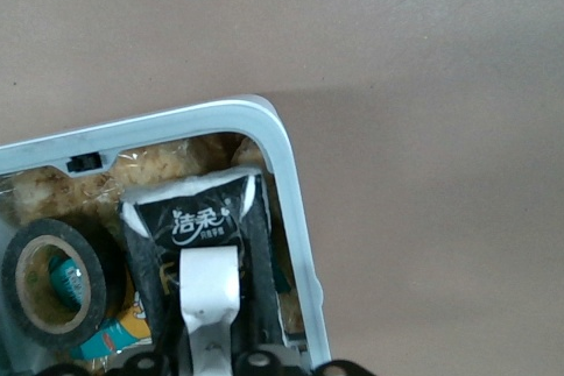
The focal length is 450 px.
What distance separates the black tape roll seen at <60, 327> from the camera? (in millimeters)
The z-distance from the camera to the black tape roll seen at <60, 327> is 184 millimetres.
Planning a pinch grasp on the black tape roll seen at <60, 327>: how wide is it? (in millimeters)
The black tape roll seen at <60, 327> is roughly 53 millimetres across.
